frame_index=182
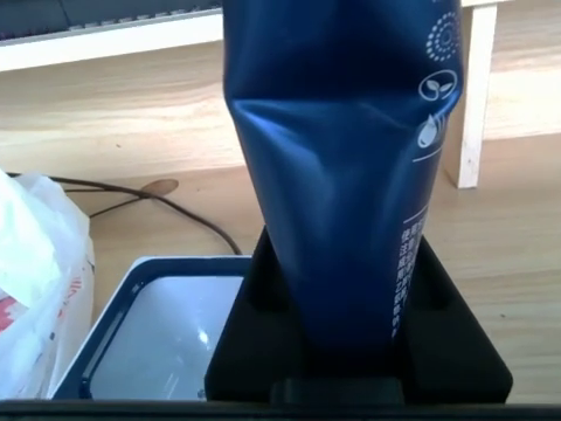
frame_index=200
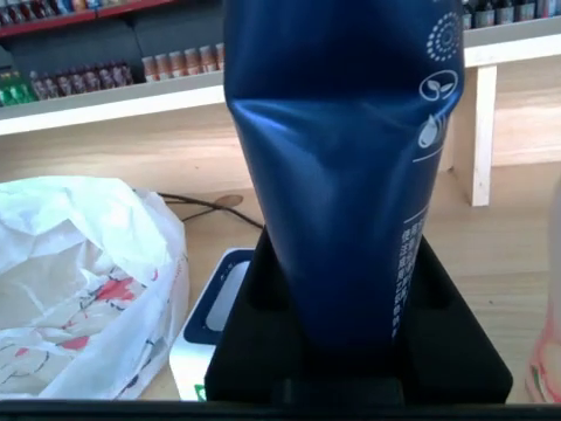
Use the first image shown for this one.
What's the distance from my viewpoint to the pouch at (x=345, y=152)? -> 2.0 inches
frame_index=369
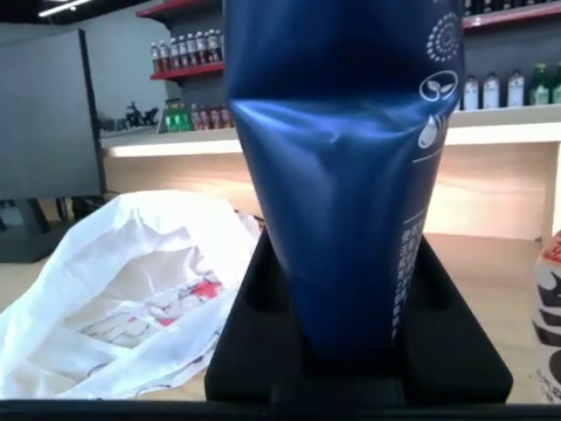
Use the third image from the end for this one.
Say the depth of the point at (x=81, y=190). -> 18.5 inches
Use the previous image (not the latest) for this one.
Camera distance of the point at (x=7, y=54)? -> 83.4 inches
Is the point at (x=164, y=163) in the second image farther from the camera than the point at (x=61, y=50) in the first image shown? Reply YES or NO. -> YES
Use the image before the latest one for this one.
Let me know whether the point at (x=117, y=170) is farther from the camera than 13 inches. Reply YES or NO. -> YES
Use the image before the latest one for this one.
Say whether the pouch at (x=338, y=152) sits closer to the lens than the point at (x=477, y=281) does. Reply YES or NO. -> YES
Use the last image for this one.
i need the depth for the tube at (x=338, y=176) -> 2.1 inches
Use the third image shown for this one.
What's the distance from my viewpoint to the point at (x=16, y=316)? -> 17.6 inches
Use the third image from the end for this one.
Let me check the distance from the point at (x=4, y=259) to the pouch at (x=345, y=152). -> 14.0 inches
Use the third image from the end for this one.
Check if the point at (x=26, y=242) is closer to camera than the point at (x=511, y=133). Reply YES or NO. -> YES
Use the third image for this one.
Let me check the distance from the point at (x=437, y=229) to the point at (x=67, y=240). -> 20.5 inches
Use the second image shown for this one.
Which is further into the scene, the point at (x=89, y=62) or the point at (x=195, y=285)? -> the point at (x=89, y=62)
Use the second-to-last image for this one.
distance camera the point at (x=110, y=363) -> 11.8 inches
